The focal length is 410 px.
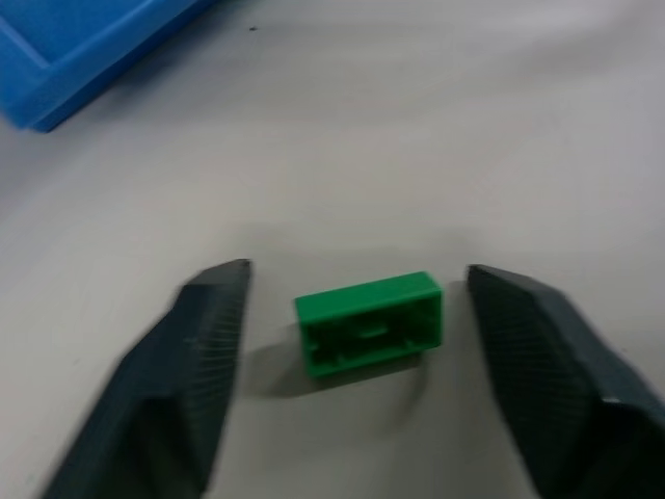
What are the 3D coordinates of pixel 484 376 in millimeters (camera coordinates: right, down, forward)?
(34, 28, 91)

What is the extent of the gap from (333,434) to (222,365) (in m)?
0.028

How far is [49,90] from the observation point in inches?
4.37

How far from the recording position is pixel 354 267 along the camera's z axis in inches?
4.18

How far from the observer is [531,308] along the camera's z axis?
75 millimetres

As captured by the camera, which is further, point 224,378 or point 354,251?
point 354,251

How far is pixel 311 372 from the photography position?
0.089 metres

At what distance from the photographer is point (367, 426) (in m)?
0.088

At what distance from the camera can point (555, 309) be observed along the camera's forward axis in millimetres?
72

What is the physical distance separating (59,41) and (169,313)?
0.290 ft

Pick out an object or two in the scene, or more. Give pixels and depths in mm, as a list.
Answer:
- small green block [369, 323]: 91 mm

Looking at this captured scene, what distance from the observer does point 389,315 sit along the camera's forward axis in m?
0.093

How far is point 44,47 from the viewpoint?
0.349 feet

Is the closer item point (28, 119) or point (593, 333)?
point (593, 333)

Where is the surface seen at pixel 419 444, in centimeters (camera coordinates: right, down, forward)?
(1.8, 4.0, 8.5)

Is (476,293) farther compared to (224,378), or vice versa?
(476,293)

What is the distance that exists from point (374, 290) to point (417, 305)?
1.0cm

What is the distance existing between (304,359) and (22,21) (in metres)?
0.110
